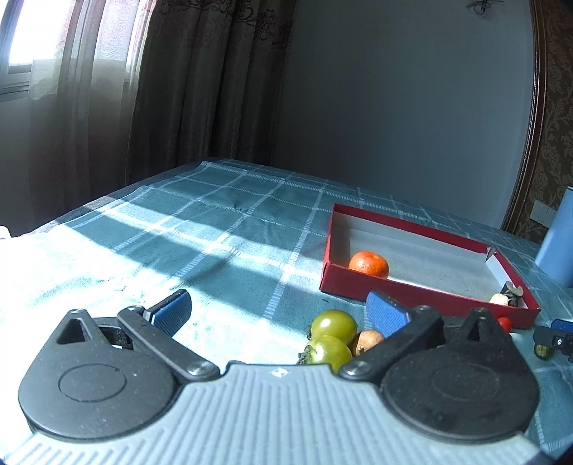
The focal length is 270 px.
In this image, the depth of point (x=407, y=118) is roughly 104 cm.
In this image, the depth of point (x=138, y=379) is roughly 5 cm.
In this image, the depth of point (x=210, y=41) is roughly 70 cm.
In this image, the depth of point (x=339, y=229) is roughly 39 cm.
In this image, the depth of point (x=439, y=38) is roughly 84 cm.
In this image, the depth of point (x=219, y=309) is roughly 21 cm.
The actual distance between point (x=210, y=41) and point (x=407, y=118) is close to 88 cm.
The scene depth at point (x=394, y=225) is 40 cm.
